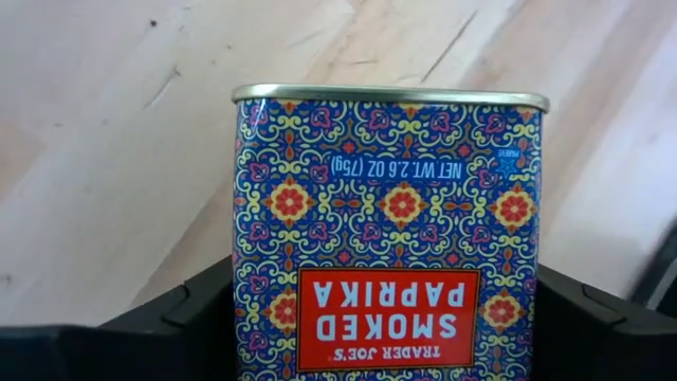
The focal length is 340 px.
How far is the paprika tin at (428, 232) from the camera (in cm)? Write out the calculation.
Actual span ≈ 6.1 cm
Edges: (235, 232), (537, 232)
Span in pixels = 537 − 235 = 302 px
Distance = focal length × actual span / span in pixels = 340 × 6.1 / 302 = 6.9 cm
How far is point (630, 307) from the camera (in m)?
0.064
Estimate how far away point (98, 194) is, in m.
0.100
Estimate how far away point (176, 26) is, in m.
0.101
